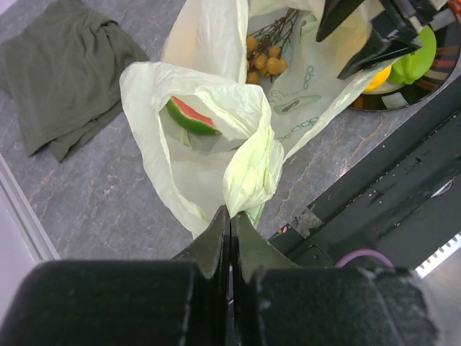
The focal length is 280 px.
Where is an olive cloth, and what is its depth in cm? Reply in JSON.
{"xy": [61, 68], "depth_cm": 49.4}
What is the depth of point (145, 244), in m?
0.436
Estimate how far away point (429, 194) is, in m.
0.375
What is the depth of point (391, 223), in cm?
37.7
